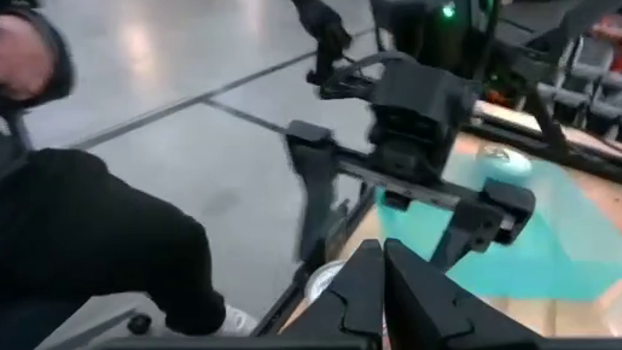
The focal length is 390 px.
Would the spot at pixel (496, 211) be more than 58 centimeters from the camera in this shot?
no
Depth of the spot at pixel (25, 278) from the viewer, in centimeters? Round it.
Depth: 68 centimeters.
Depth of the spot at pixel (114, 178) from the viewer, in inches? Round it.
The depth is 33 inches.
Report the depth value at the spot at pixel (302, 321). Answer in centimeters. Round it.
6 centimeters.
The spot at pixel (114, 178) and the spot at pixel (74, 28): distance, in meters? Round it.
That's roughly 2.99 meters.
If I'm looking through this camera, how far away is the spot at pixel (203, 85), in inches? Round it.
Somewhere near 103 inches.
